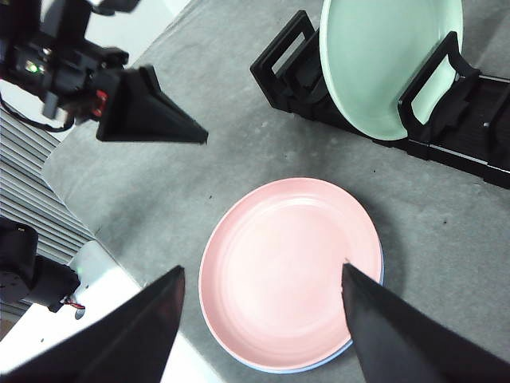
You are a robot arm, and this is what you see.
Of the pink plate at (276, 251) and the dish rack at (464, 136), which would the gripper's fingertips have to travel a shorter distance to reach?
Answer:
the pink plate
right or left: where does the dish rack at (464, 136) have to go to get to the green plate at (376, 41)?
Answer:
left
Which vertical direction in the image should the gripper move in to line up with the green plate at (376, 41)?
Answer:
up
